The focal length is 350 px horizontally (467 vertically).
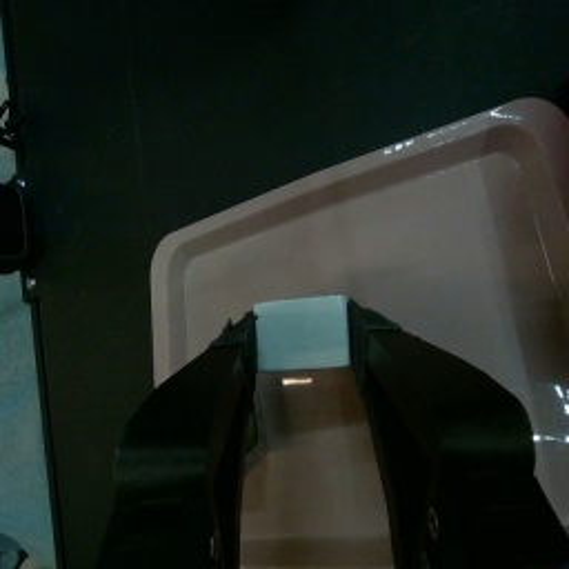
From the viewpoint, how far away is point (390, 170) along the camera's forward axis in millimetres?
160

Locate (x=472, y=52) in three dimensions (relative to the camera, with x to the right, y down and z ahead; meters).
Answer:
(0.086, -0.080, 0.159)

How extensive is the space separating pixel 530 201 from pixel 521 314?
35 mm

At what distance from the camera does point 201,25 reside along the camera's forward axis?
21.8 centimetres

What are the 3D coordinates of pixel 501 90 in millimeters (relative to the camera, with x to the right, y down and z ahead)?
(95, -64, 153)

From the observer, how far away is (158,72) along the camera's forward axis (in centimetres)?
22.8

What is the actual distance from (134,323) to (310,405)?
0.122 m

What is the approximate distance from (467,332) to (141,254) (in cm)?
18.9

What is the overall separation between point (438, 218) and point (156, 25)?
204mm

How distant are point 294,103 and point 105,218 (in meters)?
0.141

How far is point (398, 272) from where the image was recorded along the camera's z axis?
16.0cm

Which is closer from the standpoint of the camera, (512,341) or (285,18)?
(512,341)

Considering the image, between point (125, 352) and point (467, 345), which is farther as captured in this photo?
point (125, 352)

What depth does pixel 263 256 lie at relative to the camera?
18.5 centimetres

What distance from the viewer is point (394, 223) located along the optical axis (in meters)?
0.163

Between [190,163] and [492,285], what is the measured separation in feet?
0.561

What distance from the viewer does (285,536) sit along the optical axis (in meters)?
0.168

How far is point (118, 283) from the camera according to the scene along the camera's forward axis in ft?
0.747

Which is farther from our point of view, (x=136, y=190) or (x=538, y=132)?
(x=136, y=190)

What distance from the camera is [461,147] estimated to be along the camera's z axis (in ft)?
0.495

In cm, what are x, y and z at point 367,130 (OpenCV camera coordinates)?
(4.1, -5.7, 17.4)
